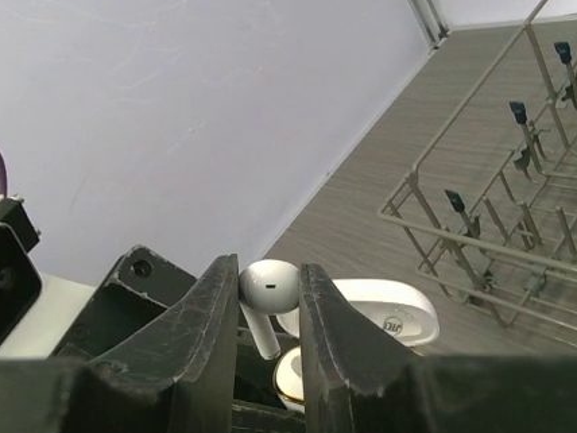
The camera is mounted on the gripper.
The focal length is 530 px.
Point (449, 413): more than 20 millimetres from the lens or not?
Yes.
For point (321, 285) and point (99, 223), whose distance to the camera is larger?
Point (99, 223).
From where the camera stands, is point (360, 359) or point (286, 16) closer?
Point (360, 359).
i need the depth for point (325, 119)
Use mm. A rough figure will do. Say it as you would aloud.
Eight hundred eight millimetres.
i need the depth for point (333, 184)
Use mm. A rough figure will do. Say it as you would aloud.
Seven hundred twenty-eight millimetres.
